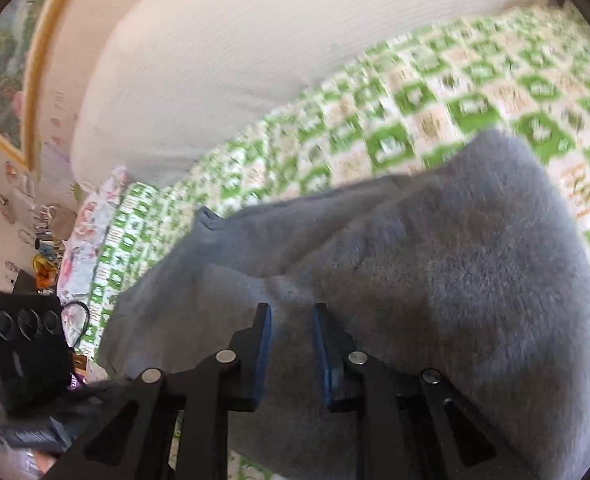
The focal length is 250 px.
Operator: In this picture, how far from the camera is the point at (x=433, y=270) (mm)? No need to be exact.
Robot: 92 mm.
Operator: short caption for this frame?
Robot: Gripper over grey fabric on a bed
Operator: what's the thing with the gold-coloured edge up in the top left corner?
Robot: a framed picture
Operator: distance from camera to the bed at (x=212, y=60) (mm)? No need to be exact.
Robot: 344 mm.
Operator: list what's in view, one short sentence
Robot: A grey piece of fabric on a green and white patterned sheet, a large white cushion or pillow, part of a framed picture, some clutter at the left, and the black gripper.
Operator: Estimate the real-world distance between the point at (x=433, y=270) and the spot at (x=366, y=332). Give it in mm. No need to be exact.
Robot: 40 mm.
